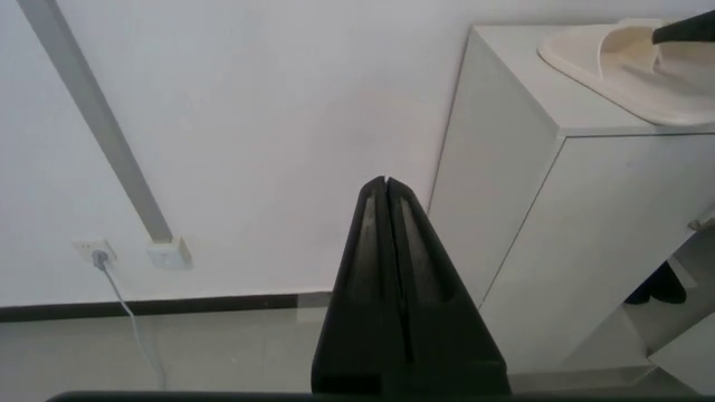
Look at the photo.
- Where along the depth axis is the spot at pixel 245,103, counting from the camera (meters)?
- 0.467m.
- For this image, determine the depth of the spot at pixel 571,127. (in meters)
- 0.255m.
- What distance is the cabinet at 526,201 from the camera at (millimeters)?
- 309mm.
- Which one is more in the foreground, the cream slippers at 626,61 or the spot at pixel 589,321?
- The cream slippers at 626,61.
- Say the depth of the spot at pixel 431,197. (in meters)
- 0.601m.
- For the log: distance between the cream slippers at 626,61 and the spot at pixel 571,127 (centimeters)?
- 9.8cm.
